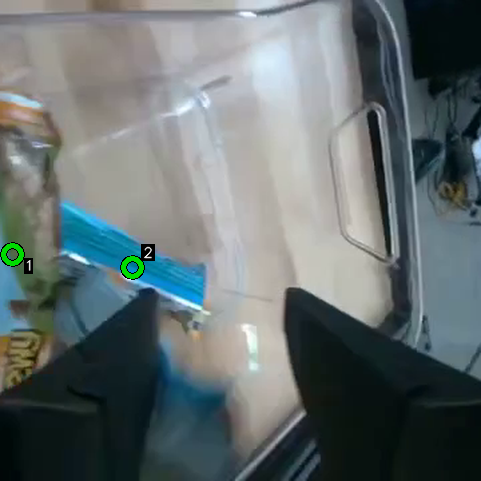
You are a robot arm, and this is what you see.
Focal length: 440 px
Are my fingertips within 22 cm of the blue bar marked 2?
Yes.
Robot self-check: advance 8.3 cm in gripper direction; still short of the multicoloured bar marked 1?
No.
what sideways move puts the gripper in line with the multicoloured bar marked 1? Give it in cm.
Left 7.5 cm.
